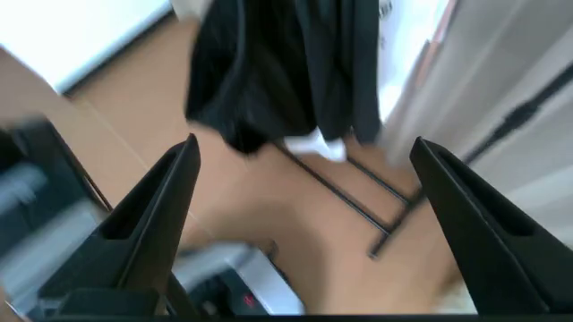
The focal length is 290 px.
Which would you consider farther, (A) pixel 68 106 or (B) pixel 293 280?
(A) pixel 68 106

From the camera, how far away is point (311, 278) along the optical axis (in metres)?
1.16

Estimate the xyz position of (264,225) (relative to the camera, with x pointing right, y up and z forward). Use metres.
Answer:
(-0.097, -0.274, 1.265)

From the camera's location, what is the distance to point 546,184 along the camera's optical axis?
32.34 inches

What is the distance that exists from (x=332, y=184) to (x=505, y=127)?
831mm

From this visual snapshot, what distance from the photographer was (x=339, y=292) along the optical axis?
44.54 inches

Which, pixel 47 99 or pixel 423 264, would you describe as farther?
pixel 47 99

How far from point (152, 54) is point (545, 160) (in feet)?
6.34

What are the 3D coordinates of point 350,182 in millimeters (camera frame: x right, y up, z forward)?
(283, -88, 1313)

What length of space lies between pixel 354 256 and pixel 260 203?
454 millimetres

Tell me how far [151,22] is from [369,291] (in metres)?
1.81

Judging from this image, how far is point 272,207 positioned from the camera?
129.7 centimetres

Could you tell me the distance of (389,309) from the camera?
1087mm

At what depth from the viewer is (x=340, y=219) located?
124.9 centimetres

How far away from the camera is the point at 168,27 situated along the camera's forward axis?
73.45 inches

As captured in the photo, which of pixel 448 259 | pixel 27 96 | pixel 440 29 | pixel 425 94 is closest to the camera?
pixel 440 29

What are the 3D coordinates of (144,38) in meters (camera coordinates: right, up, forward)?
(-0.880, 0.768, 1.786)

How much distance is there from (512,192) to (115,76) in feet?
6.61

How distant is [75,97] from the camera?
5.542ft

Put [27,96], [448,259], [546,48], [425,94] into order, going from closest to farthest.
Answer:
[546,48]
[425,94]
[448,259]
[27,96]

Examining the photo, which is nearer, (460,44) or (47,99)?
(460,44)

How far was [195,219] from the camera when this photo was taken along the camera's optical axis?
4.271 feet

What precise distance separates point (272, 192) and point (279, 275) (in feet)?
1.40
